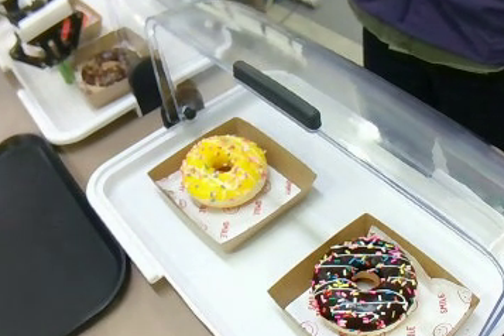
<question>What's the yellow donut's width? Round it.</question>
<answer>Somewhere near 9 cm.</answer>
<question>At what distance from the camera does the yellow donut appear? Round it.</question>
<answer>Roughly 56 cm from the viewpoint.</answer>
